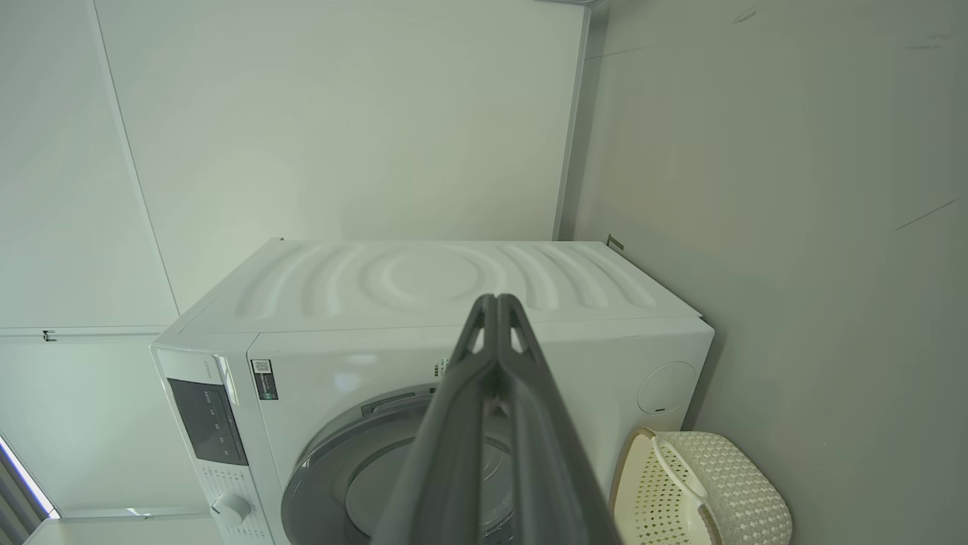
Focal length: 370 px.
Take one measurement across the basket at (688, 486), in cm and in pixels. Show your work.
Physical size ≈ 22.7 cm
Endpoints: (612, 486), (772, 486)
Size in the image = 772 − 612 = 160 px
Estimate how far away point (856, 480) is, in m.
0.377
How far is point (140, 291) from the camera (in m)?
1.037
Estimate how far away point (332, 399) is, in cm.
53.5
